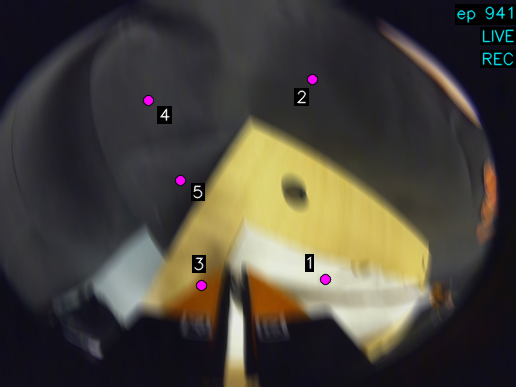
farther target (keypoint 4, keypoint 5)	keypoint 5
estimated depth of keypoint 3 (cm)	10.1
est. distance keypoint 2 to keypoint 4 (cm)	27.9
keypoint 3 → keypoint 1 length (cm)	24.2
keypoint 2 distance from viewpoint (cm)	22.0
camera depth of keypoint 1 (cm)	25.3
